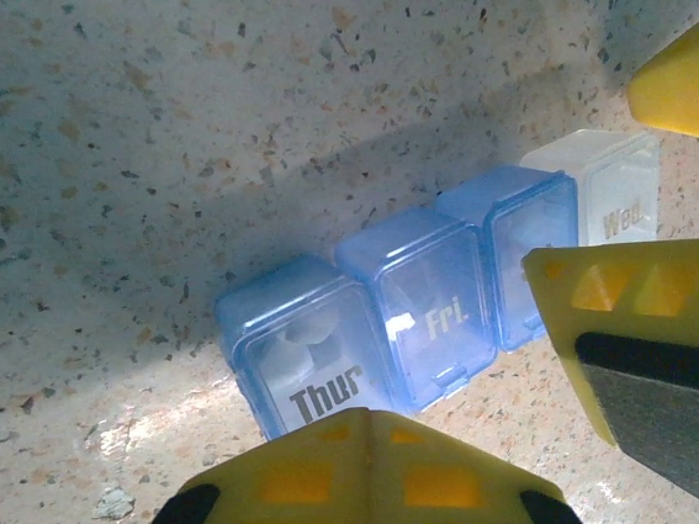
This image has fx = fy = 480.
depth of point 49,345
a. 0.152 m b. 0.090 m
b
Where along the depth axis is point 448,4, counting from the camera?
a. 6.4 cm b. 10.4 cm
b
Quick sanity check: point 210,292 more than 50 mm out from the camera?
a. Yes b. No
a
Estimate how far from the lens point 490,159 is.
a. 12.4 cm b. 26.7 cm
a
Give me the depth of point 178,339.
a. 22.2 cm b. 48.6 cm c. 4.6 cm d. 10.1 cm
d
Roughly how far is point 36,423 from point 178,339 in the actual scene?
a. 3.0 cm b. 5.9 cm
a
